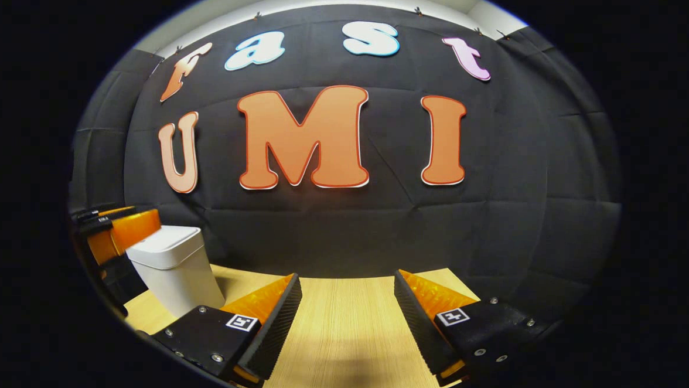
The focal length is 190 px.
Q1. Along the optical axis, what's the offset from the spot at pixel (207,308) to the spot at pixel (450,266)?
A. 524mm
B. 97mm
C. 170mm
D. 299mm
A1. A

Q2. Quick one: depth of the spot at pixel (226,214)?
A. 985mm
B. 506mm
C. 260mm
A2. B

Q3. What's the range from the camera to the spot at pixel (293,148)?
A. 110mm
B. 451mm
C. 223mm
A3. B

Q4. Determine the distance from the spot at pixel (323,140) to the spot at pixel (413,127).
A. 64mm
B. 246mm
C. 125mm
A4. B

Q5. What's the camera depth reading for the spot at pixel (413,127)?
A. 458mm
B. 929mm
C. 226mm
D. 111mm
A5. A

